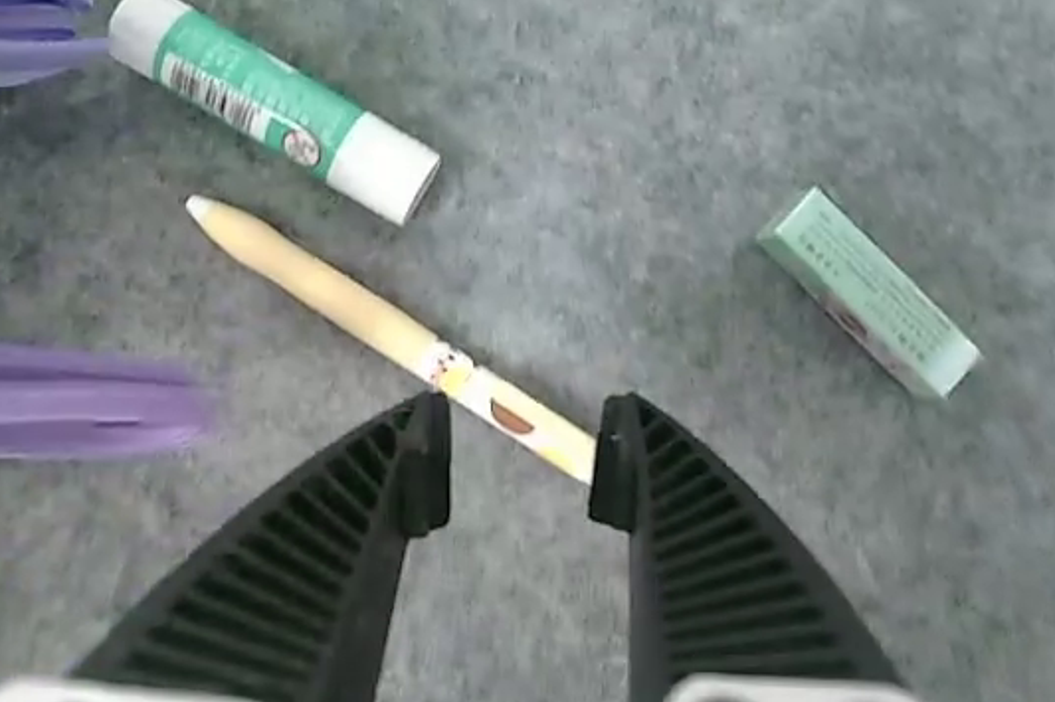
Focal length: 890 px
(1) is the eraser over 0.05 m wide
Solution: No.
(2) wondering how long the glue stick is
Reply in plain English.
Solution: It comes to about 0.087 m.
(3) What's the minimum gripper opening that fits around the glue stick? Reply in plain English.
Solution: About 0.020 m, judging by the image.
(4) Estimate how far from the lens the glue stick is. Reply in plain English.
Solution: Close to 0.214 m.
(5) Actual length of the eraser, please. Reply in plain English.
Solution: Roughly 0.063 m.
